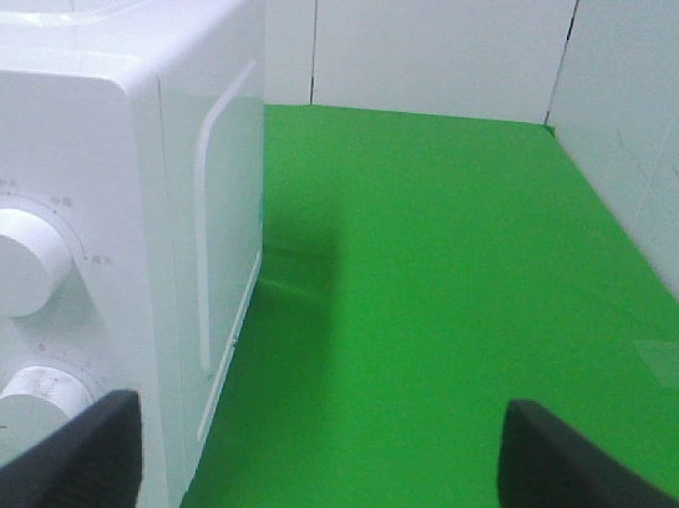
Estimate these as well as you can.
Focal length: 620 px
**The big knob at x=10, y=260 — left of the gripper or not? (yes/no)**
yes

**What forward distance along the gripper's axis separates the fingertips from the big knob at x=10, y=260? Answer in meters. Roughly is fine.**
0.11

